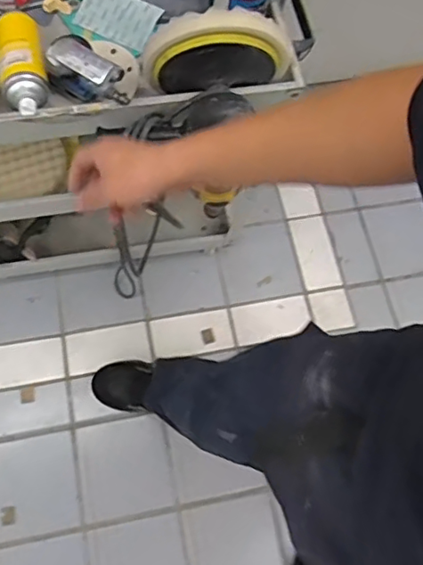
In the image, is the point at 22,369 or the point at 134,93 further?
the point at 22,369

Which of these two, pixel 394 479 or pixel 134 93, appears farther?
pixel 134 93

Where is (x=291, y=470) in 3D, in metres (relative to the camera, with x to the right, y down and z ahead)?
(0.079, 0.186, 0.606)

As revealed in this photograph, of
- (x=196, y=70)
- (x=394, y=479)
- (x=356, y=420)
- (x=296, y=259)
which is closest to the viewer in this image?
(x=394, y=479)

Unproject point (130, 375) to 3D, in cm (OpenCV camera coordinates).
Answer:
(-17.7, 19.3, 122.0)

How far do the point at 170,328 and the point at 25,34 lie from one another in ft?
2.726

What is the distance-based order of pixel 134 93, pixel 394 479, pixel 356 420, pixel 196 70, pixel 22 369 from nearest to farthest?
pixel 394 479
pixel 356 420
pixel 196 70
pixel 134 93
pixel 22 369

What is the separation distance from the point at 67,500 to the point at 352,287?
86.8cm

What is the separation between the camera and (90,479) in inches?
51.46

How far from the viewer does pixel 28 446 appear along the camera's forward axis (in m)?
1.295

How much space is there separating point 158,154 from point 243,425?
35.8cm

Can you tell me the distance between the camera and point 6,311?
4.447 ft

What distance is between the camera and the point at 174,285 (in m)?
1.426

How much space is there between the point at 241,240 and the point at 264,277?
117mm

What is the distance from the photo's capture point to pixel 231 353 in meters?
1.425

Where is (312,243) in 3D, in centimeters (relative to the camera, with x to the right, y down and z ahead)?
(26.4, -11.1, 150.5)

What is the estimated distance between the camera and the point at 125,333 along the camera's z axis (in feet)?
4.532

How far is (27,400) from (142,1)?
3.037 ft

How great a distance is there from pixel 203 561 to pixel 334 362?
914mm

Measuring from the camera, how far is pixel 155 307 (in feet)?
4.643

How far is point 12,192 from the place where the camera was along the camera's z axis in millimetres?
1015

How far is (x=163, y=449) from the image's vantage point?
1330 mm

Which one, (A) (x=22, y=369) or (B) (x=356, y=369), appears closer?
(B) (x=356, y=369)
